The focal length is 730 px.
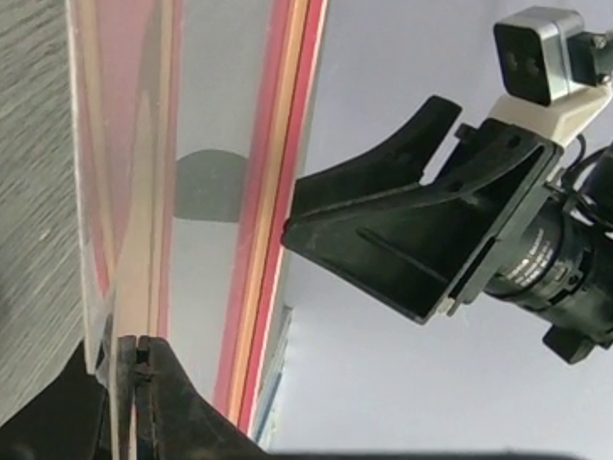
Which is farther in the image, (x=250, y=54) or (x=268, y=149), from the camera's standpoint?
(x=268, y=149)

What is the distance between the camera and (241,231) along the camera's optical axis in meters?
0.355

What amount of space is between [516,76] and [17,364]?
0.286 m

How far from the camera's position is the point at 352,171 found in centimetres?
40.3

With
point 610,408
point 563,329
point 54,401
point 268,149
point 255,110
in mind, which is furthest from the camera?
point 610,408

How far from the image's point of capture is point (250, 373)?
1.346 feet

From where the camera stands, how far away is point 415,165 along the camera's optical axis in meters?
0.410

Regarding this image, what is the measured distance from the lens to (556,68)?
0.353 meters

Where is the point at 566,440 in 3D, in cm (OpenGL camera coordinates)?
(24.2, -20.2, -75.5)

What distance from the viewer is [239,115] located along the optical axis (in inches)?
12.32

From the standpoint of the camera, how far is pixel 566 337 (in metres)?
0.450

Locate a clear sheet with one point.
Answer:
(127,184)

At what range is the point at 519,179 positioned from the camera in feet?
1.143

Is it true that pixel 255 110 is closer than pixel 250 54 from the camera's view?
No

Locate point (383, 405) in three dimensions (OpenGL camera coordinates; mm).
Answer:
(76, -183, -787)

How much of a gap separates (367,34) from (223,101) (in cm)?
32.0

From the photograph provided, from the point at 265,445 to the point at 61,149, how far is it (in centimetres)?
63.5

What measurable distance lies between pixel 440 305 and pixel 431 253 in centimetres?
2.7
